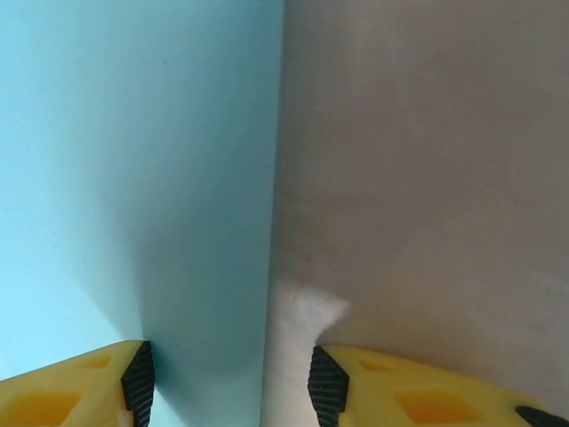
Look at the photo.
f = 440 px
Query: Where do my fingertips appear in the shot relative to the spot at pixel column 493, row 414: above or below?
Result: above
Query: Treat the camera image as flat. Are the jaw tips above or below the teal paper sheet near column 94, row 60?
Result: below
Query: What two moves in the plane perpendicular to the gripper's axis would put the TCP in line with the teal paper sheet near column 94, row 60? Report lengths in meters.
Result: left: 0.027, up: 0.059
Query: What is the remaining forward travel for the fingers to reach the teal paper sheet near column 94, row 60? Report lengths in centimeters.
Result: 1.5
